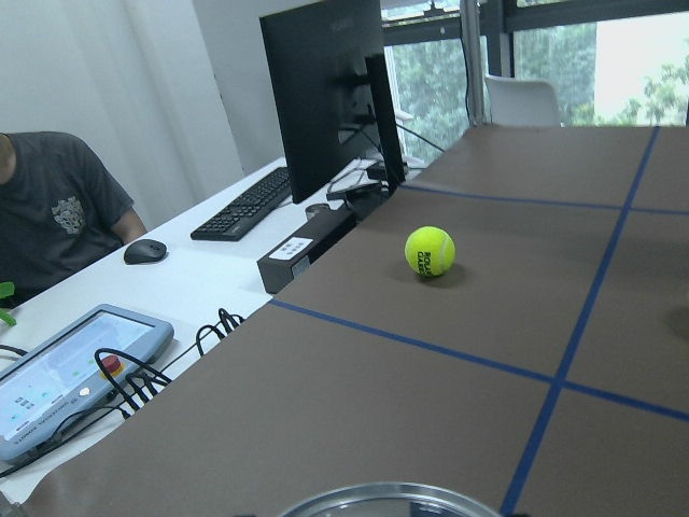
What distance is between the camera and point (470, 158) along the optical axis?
1.18 meters

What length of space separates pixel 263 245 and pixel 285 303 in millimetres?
455

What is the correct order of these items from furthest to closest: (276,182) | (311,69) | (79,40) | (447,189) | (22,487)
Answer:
(79,40) > (276,182) > (447,189) > (311,69) > (22,487)

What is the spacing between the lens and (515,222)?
0.88 meters

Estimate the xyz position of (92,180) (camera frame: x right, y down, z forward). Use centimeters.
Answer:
(-66.5, -21.1, 131.5)

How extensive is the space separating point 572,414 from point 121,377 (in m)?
0.65

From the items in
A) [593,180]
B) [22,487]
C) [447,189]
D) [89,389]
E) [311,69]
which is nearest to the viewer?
[22,487]

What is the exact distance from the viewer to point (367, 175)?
3.840 ft

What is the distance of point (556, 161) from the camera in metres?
1.08

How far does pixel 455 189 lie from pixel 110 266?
0.84 metres

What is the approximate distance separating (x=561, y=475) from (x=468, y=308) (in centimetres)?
29.0

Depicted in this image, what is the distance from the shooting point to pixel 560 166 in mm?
1056

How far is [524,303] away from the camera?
70.8cm

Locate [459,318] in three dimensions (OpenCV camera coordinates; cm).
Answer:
(16.1, 8.1, 70.2)

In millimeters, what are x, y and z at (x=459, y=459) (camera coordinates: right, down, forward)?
(113, 195, 491)

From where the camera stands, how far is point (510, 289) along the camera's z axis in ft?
2.42

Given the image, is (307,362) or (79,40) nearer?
(307,362)

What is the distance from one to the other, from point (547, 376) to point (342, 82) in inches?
26.36

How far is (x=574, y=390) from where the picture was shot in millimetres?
554

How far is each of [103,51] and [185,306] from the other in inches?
61.36

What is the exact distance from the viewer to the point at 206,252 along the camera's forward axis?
1224 mm

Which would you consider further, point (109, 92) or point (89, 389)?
point (109, 92)

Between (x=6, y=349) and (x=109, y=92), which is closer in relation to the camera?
(x=6, y=349)
